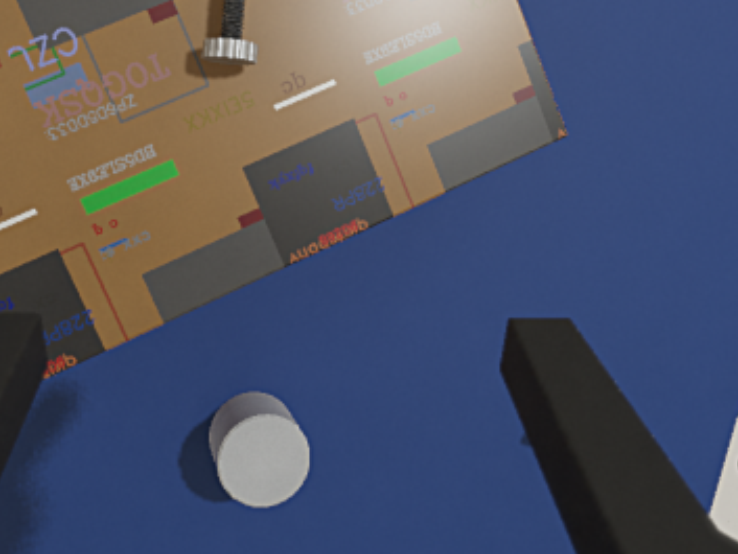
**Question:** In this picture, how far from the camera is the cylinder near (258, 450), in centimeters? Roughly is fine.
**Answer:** 25 cm

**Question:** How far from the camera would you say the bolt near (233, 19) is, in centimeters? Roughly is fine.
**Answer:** 18 cm

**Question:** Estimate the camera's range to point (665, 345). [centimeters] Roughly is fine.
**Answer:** 33 cm

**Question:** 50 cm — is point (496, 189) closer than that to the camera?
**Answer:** yes

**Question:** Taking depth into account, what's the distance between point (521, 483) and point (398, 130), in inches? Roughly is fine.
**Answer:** 7 in

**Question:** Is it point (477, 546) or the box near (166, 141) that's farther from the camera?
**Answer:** point (477, 546)

